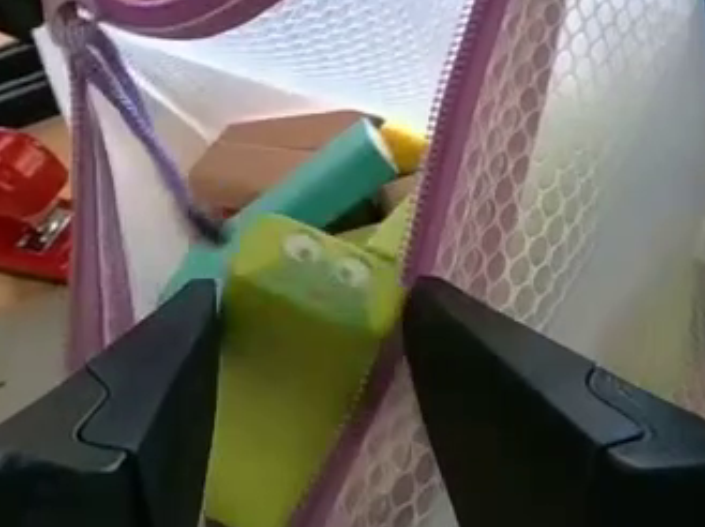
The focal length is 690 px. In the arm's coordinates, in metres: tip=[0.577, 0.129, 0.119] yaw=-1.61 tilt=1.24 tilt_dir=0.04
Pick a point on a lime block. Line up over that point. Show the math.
Lime block: pixel (290, 345)
Going straight down, the gripper lands at: (323, 311)
Gap right in the picture ≈ -0.006 m
Gap up in the picture ≈ -0.006 m
Picture right, in the arm's axes = (cos(yaw), sin(yaw)) = (cos(-1.61), sin(-1.61)) = (-0.039, -0.999)
Picture up, in the arm's axes = (-sin(yaw), cos(yaw)) = (0.999, -0.039)
Move = gap right * picture right + gap up * picture up = -0.006 * (-0.039, -0.999) + (-0.006) * (0.999, -0.039) = (-0.006, 0.006) m
New position = tip + move = (0.577, 0.129) + (-0.006, 0.006) = (0.571, 0.135) m
Length of the move = sqrt((-0.006)^2 + 0.006^2) = 0.008 m
Lined up before the move (within 0.02 m)? 0.008 < 0.02, so yes
